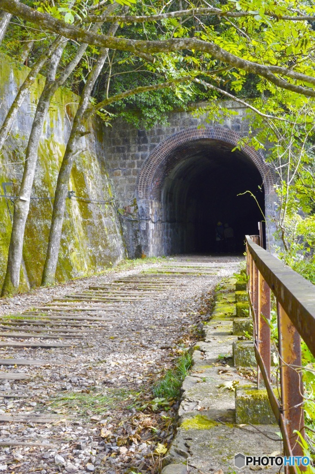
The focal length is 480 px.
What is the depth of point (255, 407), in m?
2.520
